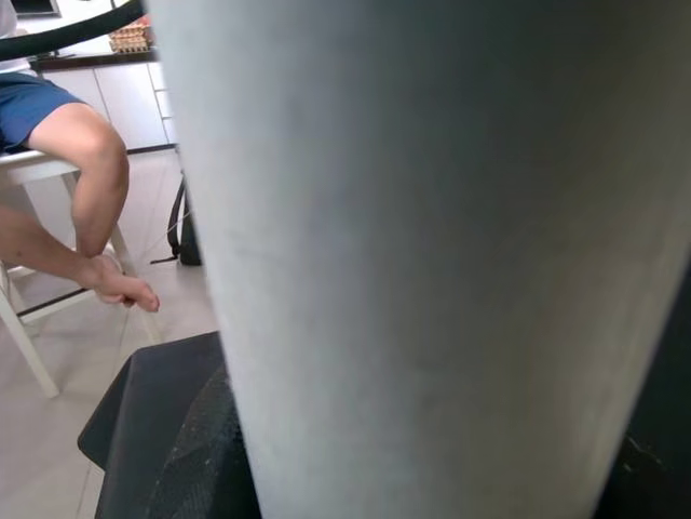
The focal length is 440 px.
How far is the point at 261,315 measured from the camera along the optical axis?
0.056 meters

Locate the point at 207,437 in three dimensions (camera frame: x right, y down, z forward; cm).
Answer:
(-2.0, 2.6, 6.4)

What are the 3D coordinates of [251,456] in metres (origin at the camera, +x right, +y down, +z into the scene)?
(-0.014, 0.029, 0.065)

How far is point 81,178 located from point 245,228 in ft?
3.589

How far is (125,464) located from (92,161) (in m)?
0.857

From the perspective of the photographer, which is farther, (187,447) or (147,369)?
(147,369)

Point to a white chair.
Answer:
[32,356]

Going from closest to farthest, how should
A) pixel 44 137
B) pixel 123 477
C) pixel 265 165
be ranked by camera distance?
pixel 265 165 → pixel 123 477 → pixel 44 137

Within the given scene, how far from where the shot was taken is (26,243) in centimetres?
94.3

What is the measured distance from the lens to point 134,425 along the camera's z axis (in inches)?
11.70

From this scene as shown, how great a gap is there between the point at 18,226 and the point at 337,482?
1.121m

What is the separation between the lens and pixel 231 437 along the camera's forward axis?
0.065 metres

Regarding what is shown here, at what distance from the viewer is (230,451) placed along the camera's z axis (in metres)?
0.064

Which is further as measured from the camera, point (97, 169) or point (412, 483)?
point (97, 169)

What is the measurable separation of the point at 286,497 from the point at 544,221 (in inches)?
2.04

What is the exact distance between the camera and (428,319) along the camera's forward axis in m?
0.050

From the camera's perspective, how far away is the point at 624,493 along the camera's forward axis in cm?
6.3

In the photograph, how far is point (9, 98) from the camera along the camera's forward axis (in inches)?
36.80
